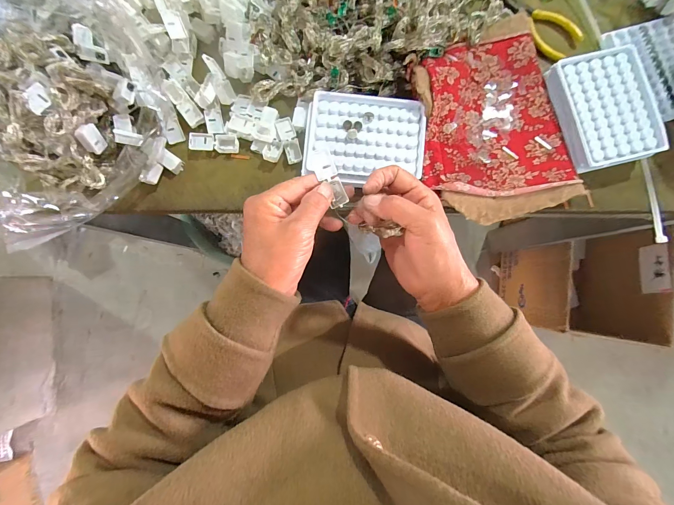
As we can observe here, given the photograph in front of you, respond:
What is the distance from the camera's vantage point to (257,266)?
24.1 centimetres

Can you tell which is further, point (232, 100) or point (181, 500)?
point (232, 100)

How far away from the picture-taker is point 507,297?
3.150ft

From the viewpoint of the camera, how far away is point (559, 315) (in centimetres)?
75.2

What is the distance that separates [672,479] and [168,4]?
1.737 meters

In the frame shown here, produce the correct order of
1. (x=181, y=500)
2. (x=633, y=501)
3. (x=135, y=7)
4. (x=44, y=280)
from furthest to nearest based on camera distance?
(x=44, y=280) → (x=135, y=7) → (x=633, y=501) → (x=181, y=500)

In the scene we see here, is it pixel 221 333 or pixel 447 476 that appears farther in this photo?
pixel 221 333

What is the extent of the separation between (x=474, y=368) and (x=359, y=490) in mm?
149

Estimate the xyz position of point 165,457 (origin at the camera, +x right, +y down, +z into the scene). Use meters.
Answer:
(-0.133, 0.159, 0.233)

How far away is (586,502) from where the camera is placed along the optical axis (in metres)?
0.162

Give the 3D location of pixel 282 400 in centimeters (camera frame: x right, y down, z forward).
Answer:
(-4.4, 12.0, 24.3)

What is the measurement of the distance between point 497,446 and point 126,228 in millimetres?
746

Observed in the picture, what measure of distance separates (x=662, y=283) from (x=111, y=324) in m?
1.618

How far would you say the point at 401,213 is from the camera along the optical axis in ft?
0.807

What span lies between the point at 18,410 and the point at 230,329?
1117mm

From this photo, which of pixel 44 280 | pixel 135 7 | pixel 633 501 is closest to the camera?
pixel 633 501

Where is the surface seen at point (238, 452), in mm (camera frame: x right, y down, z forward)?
(-64, 131, 196)

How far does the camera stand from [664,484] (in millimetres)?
968

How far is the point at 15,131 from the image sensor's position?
28.3 centimetres

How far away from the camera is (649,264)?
0.789m

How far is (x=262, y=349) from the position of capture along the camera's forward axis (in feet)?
0.842

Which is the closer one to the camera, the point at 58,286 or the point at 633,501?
the point at 633,501
